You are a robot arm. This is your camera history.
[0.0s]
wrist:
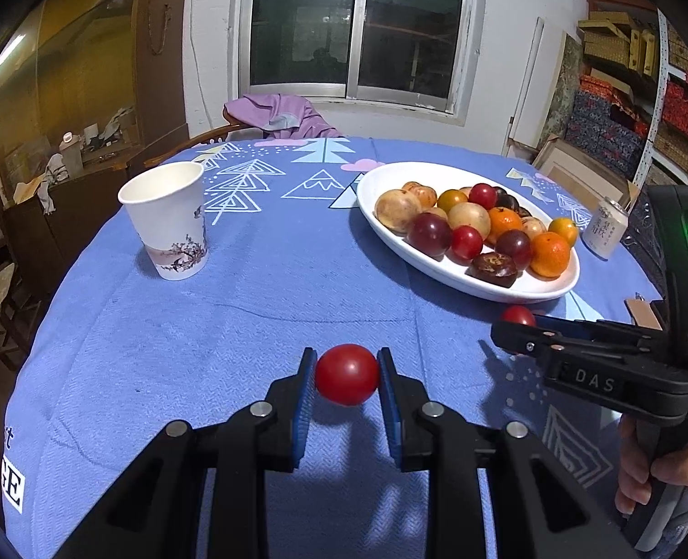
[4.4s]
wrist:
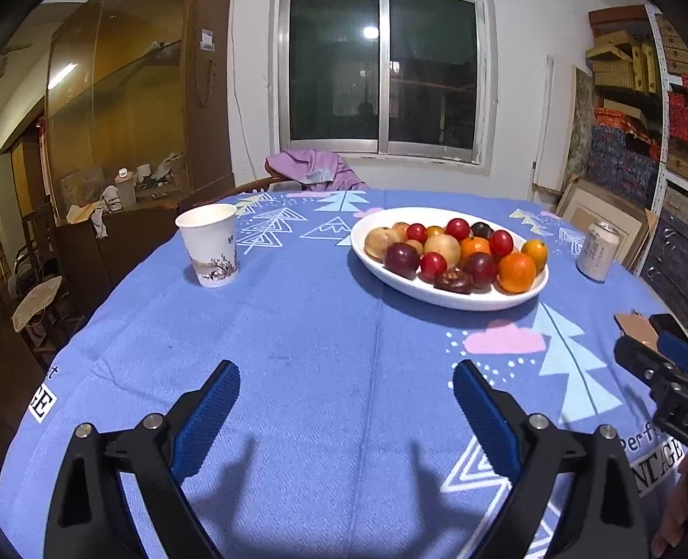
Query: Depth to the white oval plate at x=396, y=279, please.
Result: 0.253 m.
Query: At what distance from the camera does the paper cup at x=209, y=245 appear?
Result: Maybe 0.273 m.
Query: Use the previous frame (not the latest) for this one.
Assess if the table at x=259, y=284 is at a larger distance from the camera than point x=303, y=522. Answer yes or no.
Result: yes
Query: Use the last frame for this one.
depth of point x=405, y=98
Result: That's 1.232 m.
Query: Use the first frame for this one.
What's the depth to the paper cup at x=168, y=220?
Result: 0.168 m from the camera.
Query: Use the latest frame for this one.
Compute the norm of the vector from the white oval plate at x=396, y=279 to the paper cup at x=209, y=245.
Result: Best guess: 0.195 m.
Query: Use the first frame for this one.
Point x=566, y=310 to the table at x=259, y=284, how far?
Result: Close to 0.289 m.
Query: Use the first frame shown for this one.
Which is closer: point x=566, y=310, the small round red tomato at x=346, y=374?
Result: It's the small round red tomato at x=346, y=374.
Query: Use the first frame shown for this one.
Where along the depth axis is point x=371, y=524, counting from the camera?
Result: About 0.097 m.
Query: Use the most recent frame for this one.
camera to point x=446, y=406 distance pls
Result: Looks like 0.175 m.
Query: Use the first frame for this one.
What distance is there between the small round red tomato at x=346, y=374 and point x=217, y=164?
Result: Straight line: 0.411 m.
